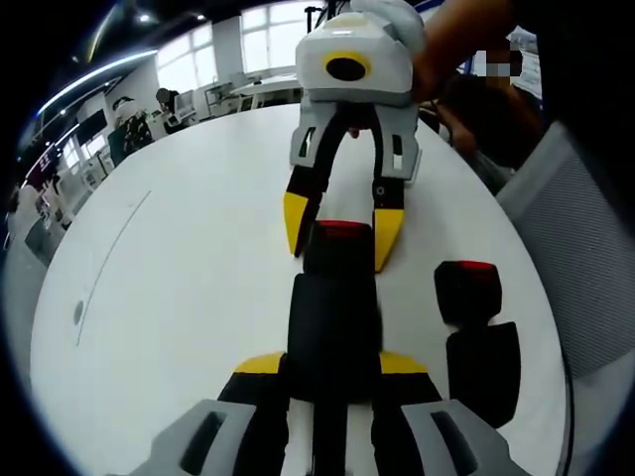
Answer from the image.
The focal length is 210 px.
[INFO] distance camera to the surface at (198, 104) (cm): 265.1
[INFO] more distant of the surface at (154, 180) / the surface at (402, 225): surface at (154, 180)
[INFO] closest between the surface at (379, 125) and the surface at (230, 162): surface at (379, 125)
